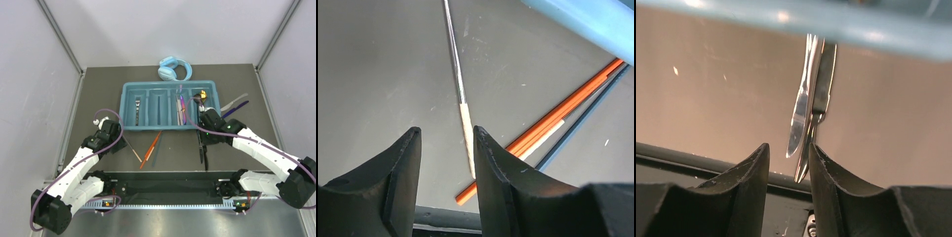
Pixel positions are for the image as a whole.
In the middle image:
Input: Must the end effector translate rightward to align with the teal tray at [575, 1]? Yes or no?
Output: Yes
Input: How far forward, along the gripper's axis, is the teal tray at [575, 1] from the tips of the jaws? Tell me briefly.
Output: Estimated 1.9 centimeters.
